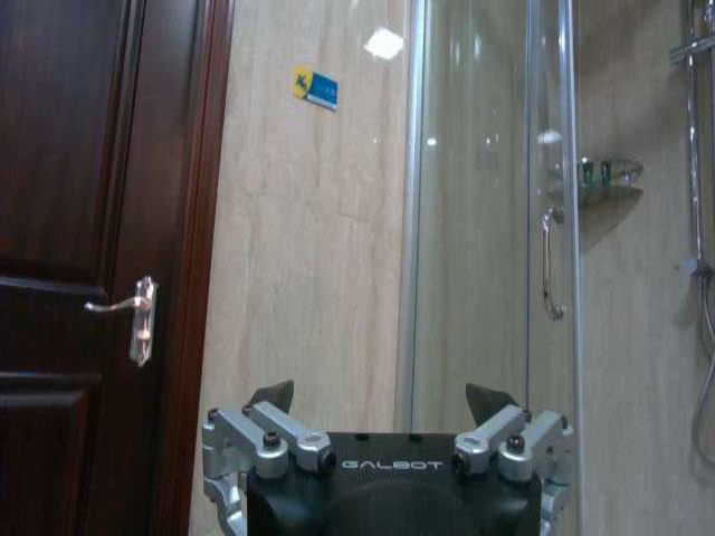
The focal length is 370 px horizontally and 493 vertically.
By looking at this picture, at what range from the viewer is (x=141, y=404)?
81.1cm

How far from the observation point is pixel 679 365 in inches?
44.38

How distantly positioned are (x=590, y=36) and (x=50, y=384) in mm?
1965

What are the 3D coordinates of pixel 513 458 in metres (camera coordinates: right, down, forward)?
(0.054, 0.049, 0.129)

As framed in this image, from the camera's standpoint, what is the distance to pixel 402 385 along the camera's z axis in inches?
38.31

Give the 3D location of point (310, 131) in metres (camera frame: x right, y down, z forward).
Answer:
(-0.130, -0.275, 0.939)

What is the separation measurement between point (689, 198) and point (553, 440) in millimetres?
1408

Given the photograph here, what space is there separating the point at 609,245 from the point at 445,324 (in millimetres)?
859

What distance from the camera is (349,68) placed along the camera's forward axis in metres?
1.002

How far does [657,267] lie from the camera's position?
3.965 feet

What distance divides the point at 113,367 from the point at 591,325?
150.7 cm

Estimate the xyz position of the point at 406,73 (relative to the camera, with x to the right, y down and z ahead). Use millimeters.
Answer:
(135, -445, 1078)

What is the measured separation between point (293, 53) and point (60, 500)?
906mm

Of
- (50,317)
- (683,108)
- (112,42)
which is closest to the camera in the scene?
(50,317)

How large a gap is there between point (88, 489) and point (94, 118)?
59.6 centimetres

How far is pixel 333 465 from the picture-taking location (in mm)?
137

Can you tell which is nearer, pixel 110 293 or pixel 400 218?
pixel 110 293

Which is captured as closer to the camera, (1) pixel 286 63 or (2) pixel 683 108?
(1) pixel 286 63

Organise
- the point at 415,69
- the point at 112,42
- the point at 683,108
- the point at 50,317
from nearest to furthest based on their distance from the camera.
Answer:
the point at 50,317, the point at 112,42, the point at 415,69, the point at 683,108

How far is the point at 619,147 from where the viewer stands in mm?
1355

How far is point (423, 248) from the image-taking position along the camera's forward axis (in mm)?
1001

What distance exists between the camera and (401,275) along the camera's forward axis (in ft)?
3.350

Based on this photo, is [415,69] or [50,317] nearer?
[50,317]
